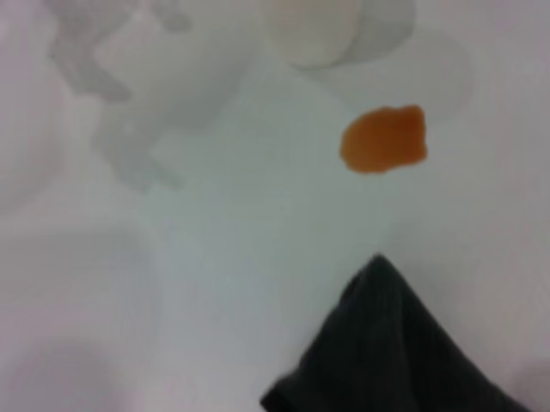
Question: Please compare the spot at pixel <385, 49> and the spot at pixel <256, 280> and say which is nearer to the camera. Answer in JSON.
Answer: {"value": "spot at pixel <256, 280>"}

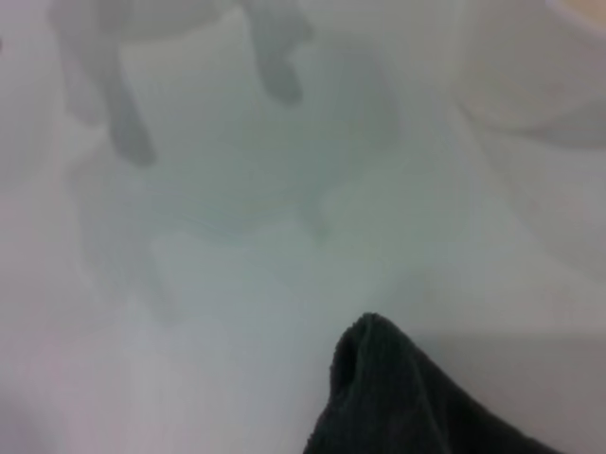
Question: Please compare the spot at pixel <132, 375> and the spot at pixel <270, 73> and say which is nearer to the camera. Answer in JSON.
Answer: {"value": "spot at pixel <132, 375>"}

